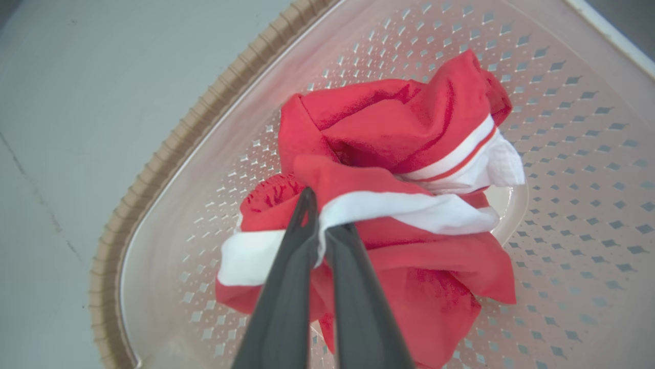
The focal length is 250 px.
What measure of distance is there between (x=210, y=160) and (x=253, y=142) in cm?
2.9

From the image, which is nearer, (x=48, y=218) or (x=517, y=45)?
(x=517, y=45)

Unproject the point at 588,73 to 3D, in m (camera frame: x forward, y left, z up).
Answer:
(0.132, -0.148, 0.058)

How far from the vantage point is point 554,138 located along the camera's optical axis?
0.588ft

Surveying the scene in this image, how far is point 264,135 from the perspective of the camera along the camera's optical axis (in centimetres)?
15.8

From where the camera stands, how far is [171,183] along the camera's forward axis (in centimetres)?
12.8

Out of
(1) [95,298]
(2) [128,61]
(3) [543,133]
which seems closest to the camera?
(1) [95,298]

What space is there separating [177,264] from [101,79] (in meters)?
0.289

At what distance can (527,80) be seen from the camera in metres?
0.165

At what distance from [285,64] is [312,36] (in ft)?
0.067

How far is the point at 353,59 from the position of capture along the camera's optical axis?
167mm

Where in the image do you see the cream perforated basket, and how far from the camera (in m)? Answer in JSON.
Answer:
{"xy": [169, 149], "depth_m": 0.115}

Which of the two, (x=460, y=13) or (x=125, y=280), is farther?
(x=460, y=13)

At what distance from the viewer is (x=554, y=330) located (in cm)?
13.9

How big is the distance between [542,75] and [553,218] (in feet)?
0.356

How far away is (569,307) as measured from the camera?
14.0 cm

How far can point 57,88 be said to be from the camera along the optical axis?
30.2 centimetres

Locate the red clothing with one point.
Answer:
[399,118]

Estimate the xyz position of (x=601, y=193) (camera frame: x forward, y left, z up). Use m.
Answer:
(0.156, -0.182, -0.011)
